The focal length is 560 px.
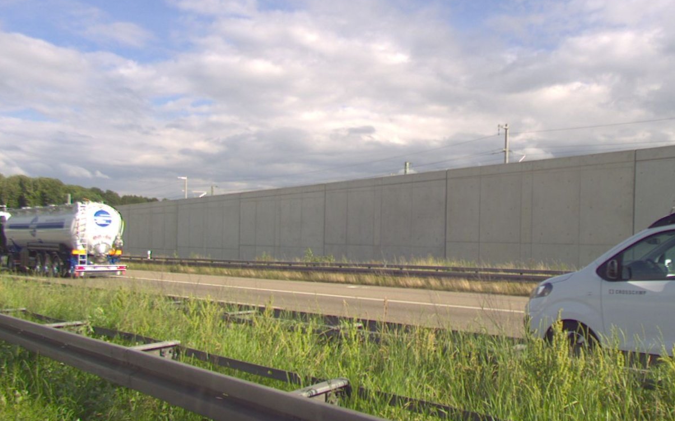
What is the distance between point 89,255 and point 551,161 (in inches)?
876

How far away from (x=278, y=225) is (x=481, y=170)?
1735cm

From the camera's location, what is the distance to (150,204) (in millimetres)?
55993

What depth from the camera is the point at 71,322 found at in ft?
19.8

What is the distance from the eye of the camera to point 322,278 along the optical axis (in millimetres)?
27827

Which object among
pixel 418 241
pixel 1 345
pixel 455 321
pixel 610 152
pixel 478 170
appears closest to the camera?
pixel 1 345

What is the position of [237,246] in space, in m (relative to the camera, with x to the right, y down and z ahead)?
(-7.72, 2.79, 44.76)

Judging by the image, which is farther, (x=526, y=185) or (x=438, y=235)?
(x=438, y=235)

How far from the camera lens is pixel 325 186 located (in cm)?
3739

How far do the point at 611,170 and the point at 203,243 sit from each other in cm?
3432

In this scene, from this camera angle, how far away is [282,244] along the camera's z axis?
4058cm

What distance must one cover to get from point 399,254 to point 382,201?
334 centimetres

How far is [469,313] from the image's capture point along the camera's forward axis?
13730mm

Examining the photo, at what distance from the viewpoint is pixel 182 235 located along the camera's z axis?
51.3 meters

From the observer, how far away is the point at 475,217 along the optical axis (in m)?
28.5

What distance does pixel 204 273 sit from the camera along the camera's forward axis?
3597 centimetres

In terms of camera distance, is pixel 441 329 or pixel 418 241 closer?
pixel 441 329

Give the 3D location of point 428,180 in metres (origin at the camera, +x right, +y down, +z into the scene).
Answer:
(5.13, -1.63, 31.01)

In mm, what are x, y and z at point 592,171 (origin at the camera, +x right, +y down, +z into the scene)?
(11406, -1707, 23997)

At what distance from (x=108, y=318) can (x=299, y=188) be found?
3314cm

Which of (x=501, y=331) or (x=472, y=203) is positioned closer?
(x=501, y=331)

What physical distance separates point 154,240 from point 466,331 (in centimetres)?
4875

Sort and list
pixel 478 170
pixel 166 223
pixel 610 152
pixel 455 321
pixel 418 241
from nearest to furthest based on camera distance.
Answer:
pixel 455 321 < pixel 610 152 < pixel 478 170 < pixel 418 241 < pixel 166 223
